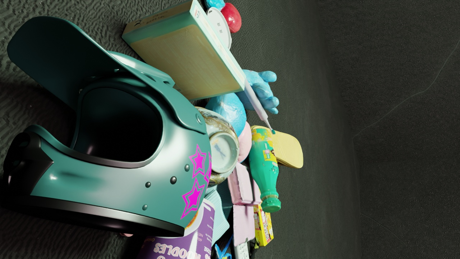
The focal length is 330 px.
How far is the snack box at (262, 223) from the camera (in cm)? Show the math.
Opposite edges: (259, 203), (261, 246)
Real span ≈ 12.2 cm
Span in the image = √((261 - 259)² + (246 - 203)²) = 43 px
Depth = focal length · real span / span in the image = 330 · 12.2 / 43 = 93.6 cm
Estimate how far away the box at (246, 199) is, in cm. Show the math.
Opposite edges: (237, 162), (245, 242)
Real span ≈ 18.7 cm
Span in the image = √((245 - 237)² + (242 - 162)²) = 80 px
Depth = focal length · real span / span in the image = 330 · 18.7 / 80 = 77.1 cm
